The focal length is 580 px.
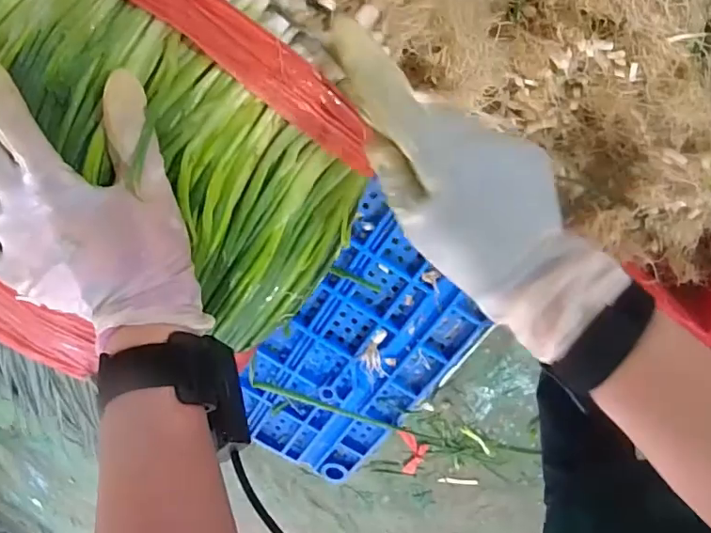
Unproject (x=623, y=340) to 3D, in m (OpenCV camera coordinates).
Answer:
(0.126, 0.035, 0.251)

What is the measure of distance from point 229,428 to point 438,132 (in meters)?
0.193

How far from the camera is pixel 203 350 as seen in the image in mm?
294

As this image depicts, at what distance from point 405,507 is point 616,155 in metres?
0.858

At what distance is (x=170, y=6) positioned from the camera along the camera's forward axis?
0.265m

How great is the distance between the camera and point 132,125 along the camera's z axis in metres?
0.254

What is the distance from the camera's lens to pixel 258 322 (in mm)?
382

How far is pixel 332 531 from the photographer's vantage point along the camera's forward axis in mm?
1131

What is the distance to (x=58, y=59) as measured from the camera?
0.252 meters

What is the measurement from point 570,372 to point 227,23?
0.825ft

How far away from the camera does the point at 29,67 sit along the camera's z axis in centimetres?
25.0

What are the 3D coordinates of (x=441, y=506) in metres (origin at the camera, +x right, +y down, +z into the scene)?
(0.164, 0.474, 1.064)

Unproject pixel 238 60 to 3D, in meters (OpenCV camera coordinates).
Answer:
(-0.062, -0.106, 0.282)

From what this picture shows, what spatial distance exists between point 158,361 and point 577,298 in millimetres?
201

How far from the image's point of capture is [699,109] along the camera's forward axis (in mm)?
382

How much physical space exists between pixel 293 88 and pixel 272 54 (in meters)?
0.022

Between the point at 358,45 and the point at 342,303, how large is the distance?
30.6 centimetres

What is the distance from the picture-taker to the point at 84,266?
265mm
